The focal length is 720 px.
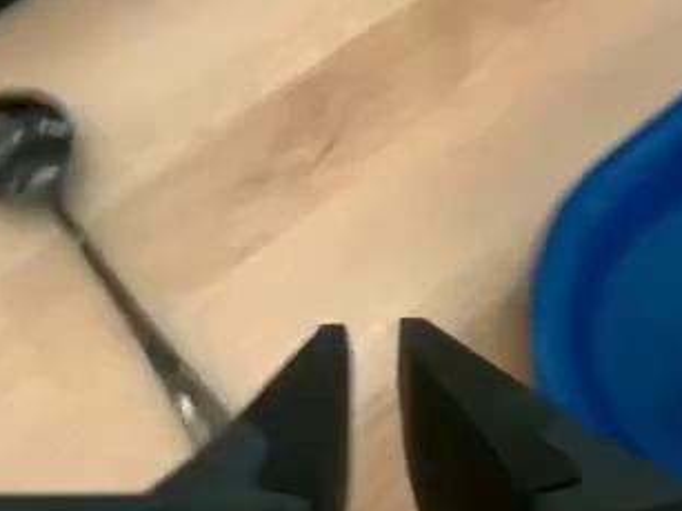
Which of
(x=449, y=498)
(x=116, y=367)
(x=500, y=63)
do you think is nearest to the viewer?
(x=449, y=498)

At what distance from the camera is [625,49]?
251 millimetres

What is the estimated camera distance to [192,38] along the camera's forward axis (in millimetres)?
257

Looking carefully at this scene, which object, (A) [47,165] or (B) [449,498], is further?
(A) [47,165]

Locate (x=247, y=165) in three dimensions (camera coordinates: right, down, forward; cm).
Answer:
(-3.1, -3.0, 23.8)

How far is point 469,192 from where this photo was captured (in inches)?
9.19

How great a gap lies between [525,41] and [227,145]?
0.363 feet

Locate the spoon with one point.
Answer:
[14,152]

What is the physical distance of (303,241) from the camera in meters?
0.23

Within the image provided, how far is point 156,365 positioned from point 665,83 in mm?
191

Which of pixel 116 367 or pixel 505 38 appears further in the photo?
pixel 505 38

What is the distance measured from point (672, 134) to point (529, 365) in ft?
0.26

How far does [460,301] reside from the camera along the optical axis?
0.22 metres

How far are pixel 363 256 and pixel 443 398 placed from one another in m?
0.15

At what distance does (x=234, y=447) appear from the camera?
67 mm

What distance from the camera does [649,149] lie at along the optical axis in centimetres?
21.3

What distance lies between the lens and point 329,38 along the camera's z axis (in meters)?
0.26

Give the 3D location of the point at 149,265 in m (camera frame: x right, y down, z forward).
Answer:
(-0.061, 0.003, 0.227)
